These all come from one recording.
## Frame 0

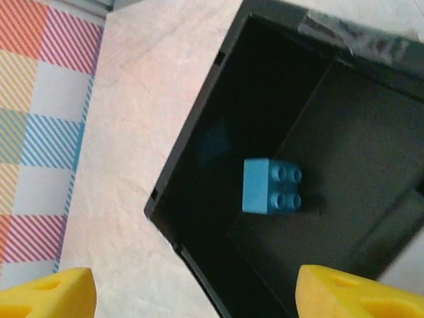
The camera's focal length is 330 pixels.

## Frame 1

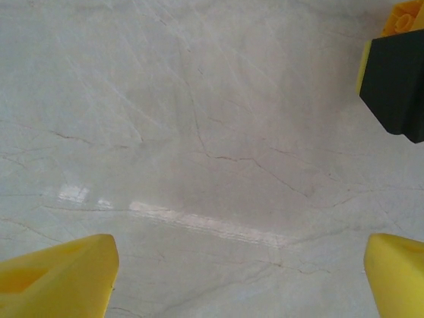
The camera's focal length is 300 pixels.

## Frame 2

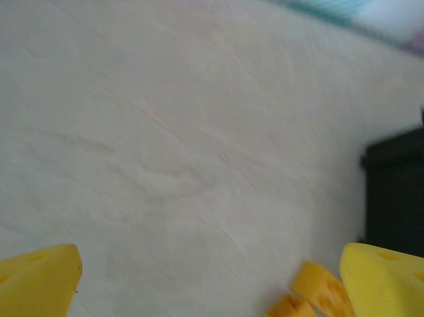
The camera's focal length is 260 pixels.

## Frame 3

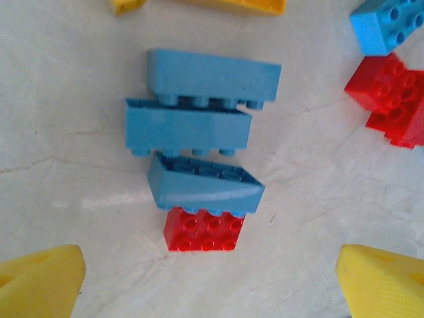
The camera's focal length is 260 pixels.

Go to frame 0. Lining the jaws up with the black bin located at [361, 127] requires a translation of 0.096 m right and 0.008 m up.
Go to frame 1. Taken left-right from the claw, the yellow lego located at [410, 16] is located 0.118 m right.
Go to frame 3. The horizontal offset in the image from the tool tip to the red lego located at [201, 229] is 0.005 m left.
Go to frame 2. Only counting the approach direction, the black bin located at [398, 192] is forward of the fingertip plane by 0.132 m.
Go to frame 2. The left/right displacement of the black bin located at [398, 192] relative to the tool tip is 0.175 m right.
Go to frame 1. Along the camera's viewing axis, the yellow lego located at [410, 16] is 0.202 m out.
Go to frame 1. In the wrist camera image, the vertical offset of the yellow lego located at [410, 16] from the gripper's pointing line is 0.058 m up.
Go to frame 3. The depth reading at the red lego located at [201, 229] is 0.164 m.
